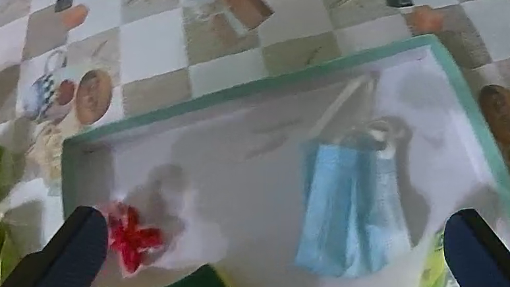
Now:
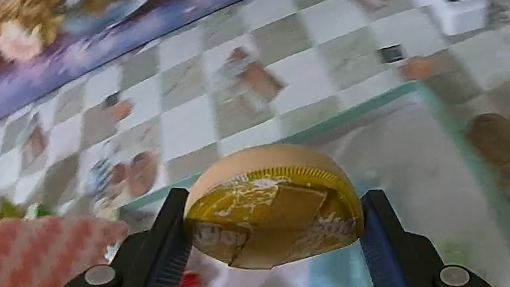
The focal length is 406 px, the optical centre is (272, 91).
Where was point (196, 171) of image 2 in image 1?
[159, 103]
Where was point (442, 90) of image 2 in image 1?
[454, 52]
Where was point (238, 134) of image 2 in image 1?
[213, 62]
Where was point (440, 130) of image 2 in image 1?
[448, 94]
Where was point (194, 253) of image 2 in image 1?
[153, 201]
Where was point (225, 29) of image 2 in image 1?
out of view
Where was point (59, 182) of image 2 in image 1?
out of view
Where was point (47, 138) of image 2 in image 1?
out of view
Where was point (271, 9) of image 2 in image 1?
out of view
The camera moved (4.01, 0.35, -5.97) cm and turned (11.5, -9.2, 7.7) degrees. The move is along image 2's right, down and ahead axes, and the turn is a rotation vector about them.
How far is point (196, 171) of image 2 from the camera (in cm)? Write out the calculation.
Same point in image 1: (159, 103)
Lens distortion: small
With the camera's turn undone = (159, 103) rotated by (-11.5, 9.2, -7.7) degrees = (233, 195)
Shift in x = 233 - 196 = 37 px
Pixels from centre = 233 - 272 = -39 px
Depth = (focal length * move right - pixels from centre * move ahead) / shift = (406 * 4.01 - (-39) * (-5.97)) / 37 = (1628.06 - 232.83) / 37 = 1395.23 / 37 = 37.7 cm
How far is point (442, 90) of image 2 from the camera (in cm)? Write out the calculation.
Same point in image 1: (454, 52)
Lens distortion: too large to triangulate
Depth by eye ~ 35.0 cm
